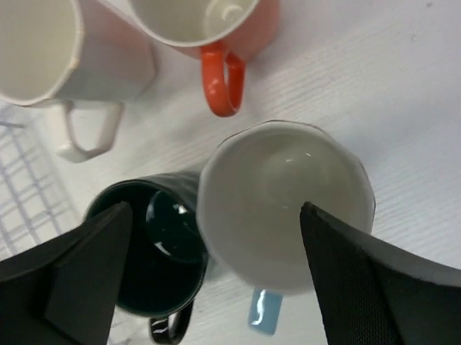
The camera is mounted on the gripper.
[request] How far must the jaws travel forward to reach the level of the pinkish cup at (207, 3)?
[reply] around 7.5 in
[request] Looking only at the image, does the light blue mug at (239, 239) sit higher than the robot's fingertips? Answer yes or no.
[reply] no
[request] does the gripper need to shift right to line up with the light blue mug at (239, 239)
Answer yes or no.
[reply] yes
